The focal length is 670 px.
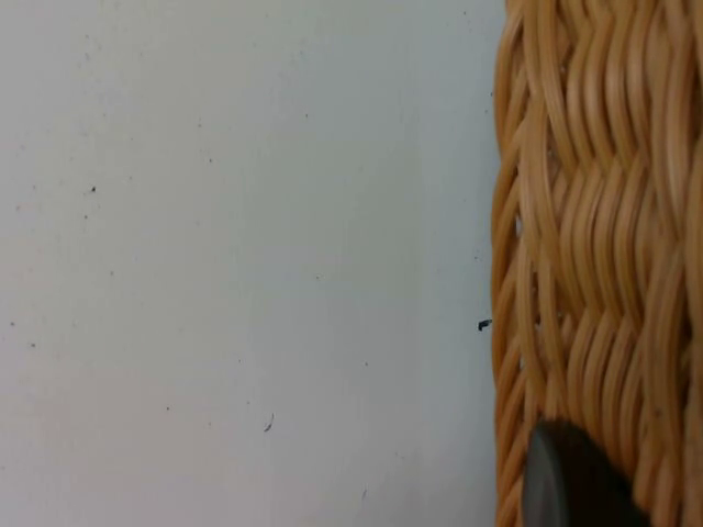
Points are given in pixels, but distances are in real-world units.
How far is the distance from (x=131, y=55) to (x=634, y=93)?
0.462 ft

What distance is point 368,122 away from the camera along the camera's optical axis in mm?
240

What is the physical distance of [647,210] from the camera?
0.393ft

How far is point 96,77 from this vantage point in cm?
19.1

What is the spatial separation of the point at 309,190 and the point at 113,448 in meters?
0.10

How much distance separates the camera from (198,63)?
0.21m

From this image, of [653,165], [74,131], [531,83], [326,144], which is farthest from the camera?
[326,144]

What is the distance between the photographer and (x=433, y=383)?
0.25m

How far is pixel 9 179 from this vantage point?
0.18 meters

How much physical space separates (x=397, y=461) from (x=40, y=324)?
13.3 centimetres

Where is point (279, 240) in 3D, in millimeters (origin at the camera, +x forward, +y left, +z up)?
(224, 25, 12)

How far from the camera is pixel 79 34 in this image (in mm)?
189

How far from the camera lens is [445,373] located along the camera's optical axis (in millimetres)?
251

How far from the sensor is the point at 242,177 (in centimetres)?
21.6

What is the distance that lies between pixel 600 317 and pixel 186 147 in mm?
133

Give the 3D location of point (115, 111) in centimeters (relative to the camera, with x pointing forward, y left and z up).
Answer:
(19.4, 6.9, 4.7)

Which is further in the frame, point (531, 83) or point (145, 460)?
point (145, 460)

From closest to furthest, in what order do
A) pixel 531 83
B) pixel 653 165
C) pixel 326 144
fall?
pixel 653 165, pixel 531 83, pixel 326 144

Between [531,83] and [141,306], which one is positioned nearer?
[531,83]

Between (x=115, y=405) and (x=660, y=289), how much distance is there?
15.1 centimetres

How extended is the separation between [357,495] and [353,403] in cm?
3.4

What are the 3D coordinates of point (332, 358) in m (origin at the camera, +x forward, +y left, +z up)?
(0.237, 0.008, -0.029)

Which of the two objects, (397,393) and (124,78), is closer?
(124,78)
